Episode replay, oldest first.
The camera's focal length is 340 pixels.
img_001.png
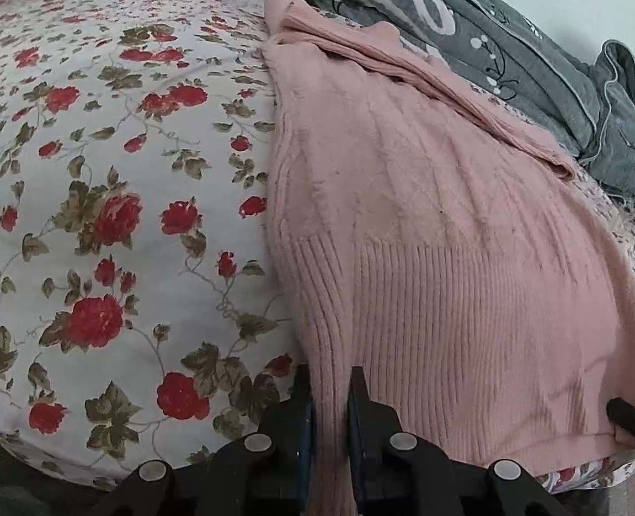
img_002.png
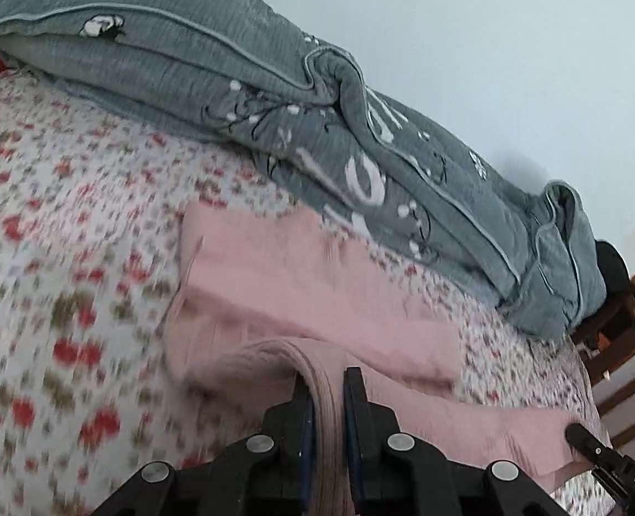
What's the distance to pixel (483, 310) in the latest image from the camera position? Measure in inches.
It's roughly 26.6 inches from the lens.

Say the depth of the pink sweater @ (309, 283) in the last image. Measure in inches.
Looks like 15.4 inches.

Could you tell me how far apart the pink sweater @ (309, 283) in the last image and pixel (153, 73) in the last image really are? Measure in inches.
About 15.4 inches, straight-line.

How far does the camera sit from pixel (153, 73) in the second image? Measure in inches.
Roughly 16.3 inches from the viewpoint.

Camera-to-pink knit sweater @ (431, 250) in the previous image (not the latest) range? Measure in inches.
Depth: 5.4 inches.

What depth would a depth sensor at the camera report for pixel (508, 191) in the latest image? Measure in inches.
Maybe 34.2 inches.

